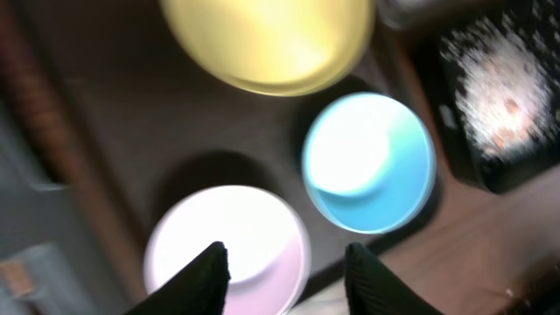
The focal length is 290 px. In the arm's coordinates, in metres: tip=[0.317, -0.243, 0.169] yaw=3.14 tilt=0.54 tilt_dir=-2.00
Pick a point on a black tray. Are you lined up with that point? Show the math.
Black tray: at (496, 175)
Spot straight below the gripper: (239, 203)
Error right in the picture ≈ 0.294 m
Error up in the picture ≈ 0.022 m
Picture right, in the arm's axes = (cos(yaw), sin(yaw)) = (cos(3.14), sin(3.14)) = (-1.000, 0.002)
Picture up, in the arm's axes = (-sin(yaw), cos(yaw)) = (-0.002, -1.000)
Move = error right × picture right + error up × picture up = 0.294 × (-1.000, 0.002) + 0.022 × (-0.002, -1.000) = (-0.294, -0.021) m
New position = tip + move = (0.317, -0.243) + (-0.294, -0.021) = (0.023, -0.264) m
Distance to move = √((-0.294)² + (-0.021)²) = 0.295 m
Lined up (within 0.02 m)? 0.295 ≥ 0.02, so no
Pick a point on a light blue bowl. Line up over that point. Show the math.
Light blue bowl: at (370, 208)
Spot straight below the gripper: (239, 203)
Error right in the picture ≈ 0.125 m
Error up in the picture ≈ -0.009 m
Picture right, in the arm's axes = (cos(yaw), sin(yaw)) = (cos(3.14), sin(3.14)) = (-1.000, 0.002)
Picture up, in the arm's axes = (-sin(yaw), cos(yaw)) = (-0.002, -1.000)
Move = error right × picture right + error up × picture up = 0.125 × (-1.000, 0.002) + (-0.009) × (-0.002, -1.000) = (-0.125, 0.009) m
New position = tip + move = (0.317, -0.243) + (-0.125, 0.009) = (0.192, -0.234) m
Distance to move = √((-0.125)² + 0.009²) = 0.125 m
Lined up before the move (within 0.02 m)? 0.125 ≥ 0.02, so no
